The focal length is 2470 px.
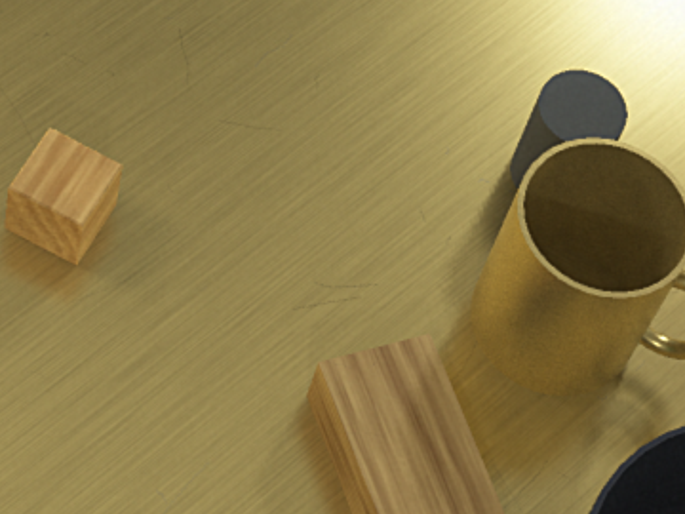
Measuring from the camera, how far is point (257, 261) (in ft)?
4.131

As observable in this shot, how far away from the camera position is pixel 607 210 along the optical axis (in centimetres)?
124.9

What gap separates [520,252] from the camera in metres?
1.176

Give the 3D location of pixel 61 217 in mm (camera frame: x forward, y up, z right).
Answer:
(1208, 19, -137)

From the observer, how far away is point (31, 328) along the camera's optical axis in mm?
1219

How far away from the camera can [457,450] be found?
118.4cm

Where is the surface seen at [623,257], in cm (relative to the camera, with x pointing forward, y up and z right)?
(126.8, 0.0, 14.5)

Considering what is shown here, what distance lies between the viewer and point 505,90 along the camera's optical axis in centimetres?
133.7

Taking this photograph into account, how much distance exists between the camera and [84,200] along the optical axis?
3.976ft

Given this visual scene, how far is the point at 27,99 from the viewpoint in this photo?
50.51 inches

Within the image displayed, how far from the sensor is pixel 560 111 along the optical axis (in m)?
1.257
